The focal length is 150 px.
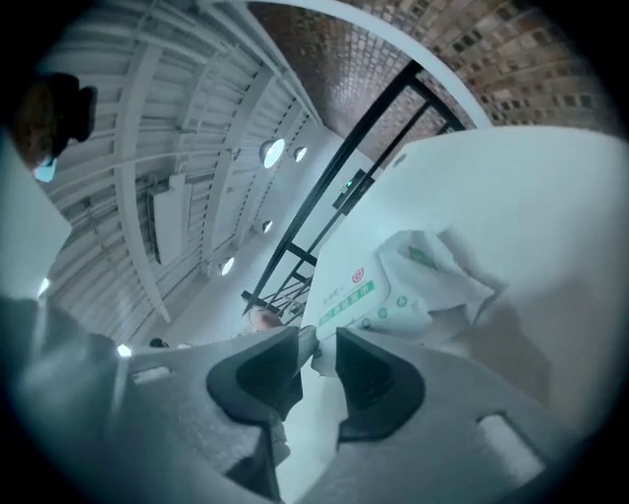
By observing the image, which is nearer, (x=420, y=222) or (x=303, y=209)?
(x=420, y=222)

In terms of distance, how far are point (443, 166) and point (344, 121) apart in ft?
13.05

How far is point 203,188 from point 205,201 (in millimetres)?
400

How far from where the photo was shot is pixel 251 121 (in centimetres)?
198.3

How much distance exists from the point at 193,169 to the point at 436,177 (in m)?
3.18

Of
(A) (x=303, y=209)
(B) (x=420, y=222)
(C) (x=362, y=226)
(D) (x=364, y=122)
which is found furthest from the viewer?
(A) (x=303, y=209)

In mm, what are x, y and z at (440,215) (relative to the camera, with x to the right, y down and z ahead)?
(181, -54, 174)

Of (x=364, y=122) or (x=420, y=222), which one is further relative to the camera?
(x=364, y=122)

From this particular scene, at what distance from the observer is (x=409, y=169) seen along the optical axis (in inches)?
13.00

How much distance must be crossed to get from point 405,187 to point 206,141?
304.6 cm

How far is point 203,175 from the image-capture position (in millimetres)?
2287

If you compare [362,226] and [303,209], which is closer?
[362,226]

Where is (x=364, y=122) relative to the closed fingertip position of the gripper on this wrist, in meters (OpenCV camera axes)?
(0.279, -0.779, 0.545)

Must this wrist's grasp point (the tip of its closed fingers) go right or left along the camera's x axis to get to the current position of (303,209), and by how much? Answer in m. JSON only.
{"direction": "left", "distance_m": 0.076}

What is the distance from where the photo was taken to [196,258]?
3.62m

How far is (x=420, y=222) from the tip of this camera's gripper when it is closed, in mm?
227

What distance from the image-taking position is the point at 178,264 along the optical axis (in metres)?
2.90

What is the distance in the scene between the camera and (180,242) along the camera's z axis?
2.19 m

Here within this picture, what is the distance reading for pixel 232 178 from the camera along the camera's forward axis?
3.32 meters

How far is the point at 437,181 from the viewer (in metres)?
0.21

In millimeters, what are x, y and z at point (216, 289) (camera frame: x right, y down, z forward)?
(-3307, 1245, 4382)

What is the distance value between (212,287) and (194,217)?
2.67 metres

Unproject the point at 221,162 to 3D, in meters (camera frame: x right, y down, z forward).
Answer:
(-1.836, -1.759, 2.371)

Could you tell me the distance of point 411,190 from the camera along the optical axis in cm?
27.8

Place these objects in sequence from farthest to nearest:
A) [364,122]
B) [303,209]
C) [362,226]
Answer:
1. [303,209]
2. [364,122]
3. [362,226]

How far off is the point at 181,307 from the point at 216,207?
10.537ft
